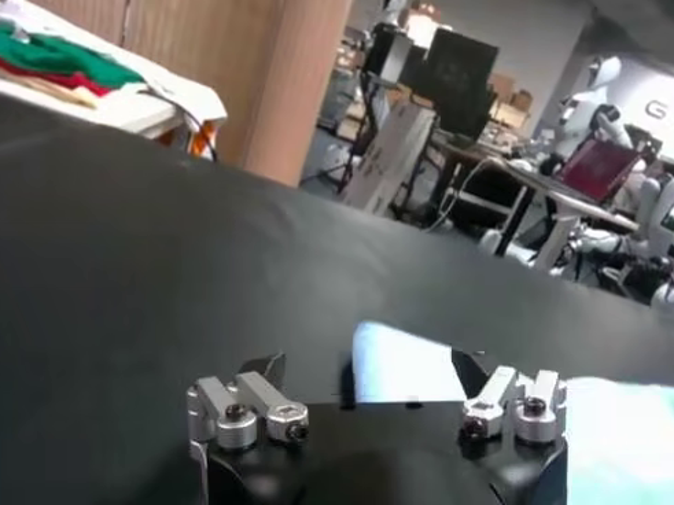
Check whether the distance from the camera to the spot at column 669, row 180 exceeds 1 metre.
Yes
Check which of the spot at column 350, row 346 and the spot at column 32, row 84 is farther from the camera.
The spot at column 32, row 84
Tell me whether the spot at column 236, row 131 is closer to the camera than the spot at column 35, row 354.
No
